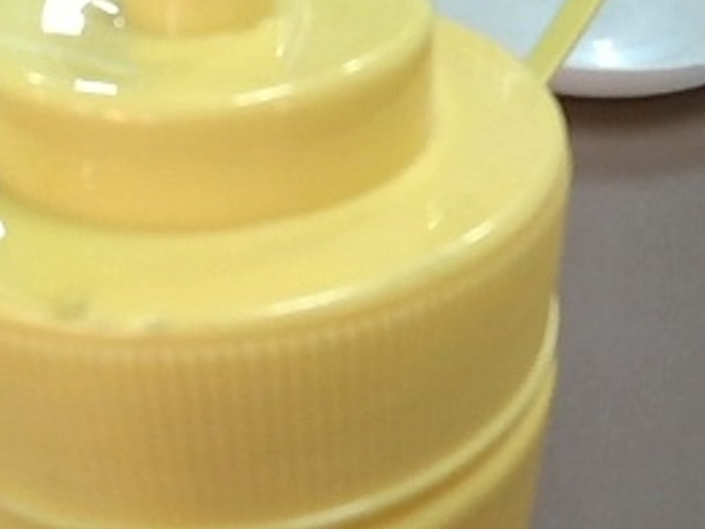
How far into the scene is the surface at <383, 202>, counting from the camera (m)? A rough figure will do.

0.06 m.

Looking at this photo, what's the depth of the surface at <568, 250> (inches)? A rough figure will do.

14 in.

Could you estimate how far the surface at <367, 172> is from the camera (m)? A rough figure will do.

0.07 m.

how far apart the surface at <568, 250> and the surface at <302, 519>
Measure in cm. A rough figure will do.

30 cm.

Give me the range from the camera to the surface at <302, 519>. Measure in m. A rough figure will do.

0.07 m.

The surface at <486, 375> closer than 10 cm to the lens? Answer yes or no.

Yes.

